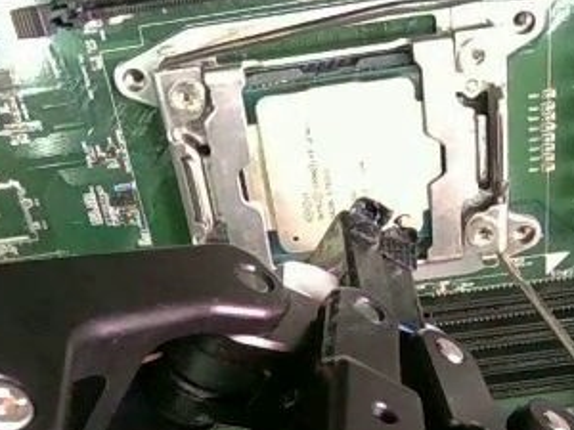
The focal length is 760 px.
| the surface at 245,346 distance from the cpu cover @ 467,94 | 10.4 cm |
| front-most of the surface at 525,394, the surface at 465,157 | The surface at 465,157 |
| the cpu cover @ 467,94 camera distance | 18.7 cm |
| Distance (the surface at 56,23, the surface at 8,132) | 3.1 cm |
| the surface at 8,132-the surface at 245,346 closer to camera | The surface at 245,346 |
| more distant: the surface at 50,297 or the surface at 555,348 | The surface at 555,348 |
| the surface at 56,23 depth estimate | 18.3 cm |
